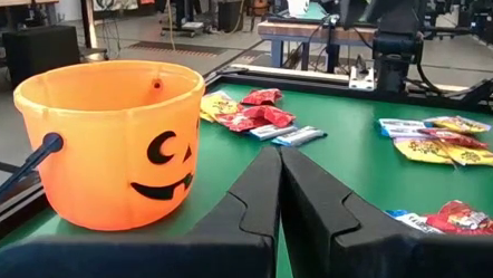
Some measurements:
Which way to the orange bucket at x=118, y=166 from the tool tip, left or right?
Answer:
Left, as far as I can tell.
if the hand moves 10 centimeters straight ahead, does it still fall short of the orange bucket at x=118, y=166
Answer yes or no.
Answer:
Yes
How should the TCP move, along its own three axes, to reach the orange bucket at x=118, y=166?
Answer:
It's 11.9 centimeters left, 9.8 centimeters down and 16.6 centimeters forward in the gripper's frame.
